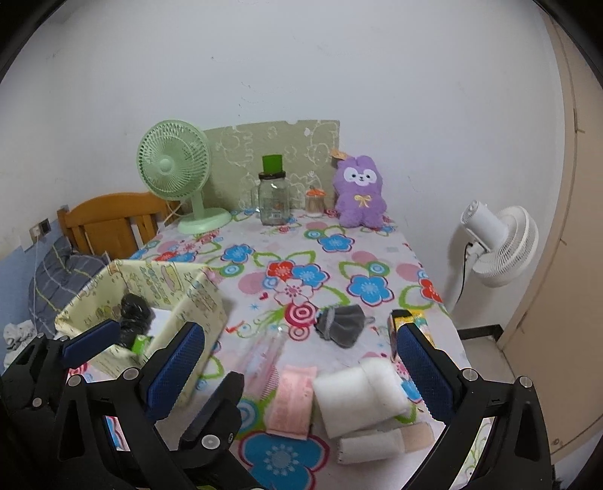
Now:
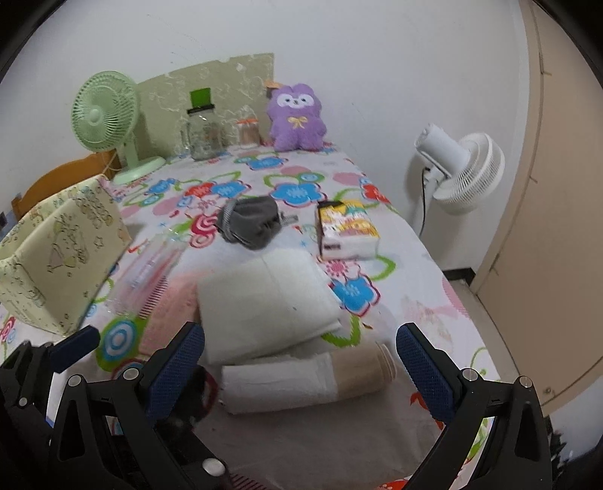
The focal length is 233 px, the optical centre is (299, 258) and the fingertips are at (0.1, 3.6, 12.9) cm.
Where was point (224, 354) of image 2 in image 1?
[340, 432]
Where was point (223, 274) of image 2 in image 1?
[336, 378]
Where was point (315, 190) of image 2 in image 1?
[384, 286]
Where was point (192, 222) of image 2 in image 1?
[285, 310]
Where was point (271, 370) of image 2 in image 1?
[369, 440]
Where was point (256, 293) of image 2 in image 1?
[360, 394]
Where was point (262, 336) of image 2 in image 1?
[364, 421]
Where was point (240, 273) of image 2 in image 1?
[348, 379]
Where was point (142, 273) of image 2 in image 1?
[259, 365]
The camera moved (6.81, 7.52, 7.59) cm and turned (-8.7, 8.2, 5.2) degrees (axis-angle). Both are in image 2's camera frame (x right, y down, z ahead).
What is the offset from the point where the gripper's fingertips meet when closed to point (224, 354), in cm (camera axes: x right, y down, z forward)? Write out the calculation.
Same point in image 1: (340, 432)
Lens distortion: too large to triangulate
Estimated depth: about 12.0 cm
Right of the camera: about -4.3 cm
Down from the camera: about 5.5 cm
From the fingertips = (right, down, depth) - fingertips = (-4.3, 5.5, 12.0) - (0.1, 3.6, 12.9) = (-4.4, 1.9, -0.9) cm
Between the fingers? maybe
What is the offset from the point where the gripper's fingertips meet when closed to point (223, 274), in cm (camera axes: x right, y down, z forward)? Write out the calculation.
Same point in image 1: (336, 378)
Lens distortion: too large to triangulate
Estimated depth: about 15.9 cm
Right of the camera: about -5.4 cm
Down from the camera: about 1.2 cm
From the fingertips = (right, down, depth) - fingertips = (-5.4, 1.2, 15.9) - (0.1, 3.6, 12.9) = (-5.5, -2.4, 3.0) cm
Between the fingers? no
